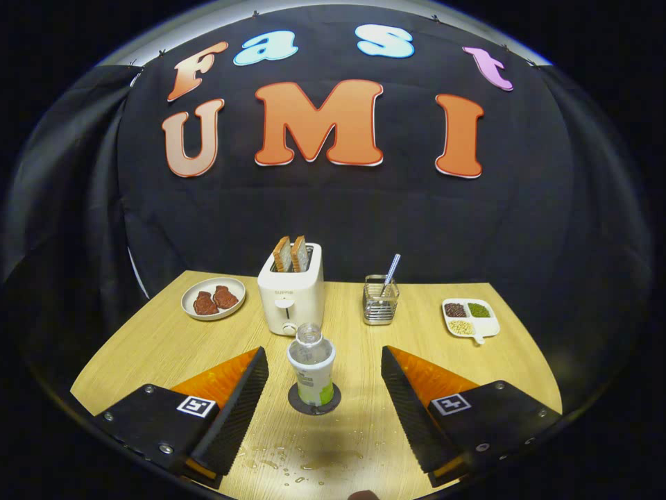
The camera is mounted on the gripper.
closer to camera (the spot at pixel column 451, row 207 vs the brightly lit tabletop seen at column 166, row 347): brightly lit tabletop seen at column 166, row 347
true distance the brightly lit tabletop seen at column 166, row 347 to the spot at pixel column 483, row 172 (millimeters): 951
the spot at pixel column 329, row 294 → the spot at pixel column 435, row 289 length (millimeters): 319
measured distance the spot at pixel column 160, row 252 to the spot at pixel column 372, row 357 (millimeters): 927
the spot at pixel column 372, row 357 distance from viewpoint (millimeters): 397
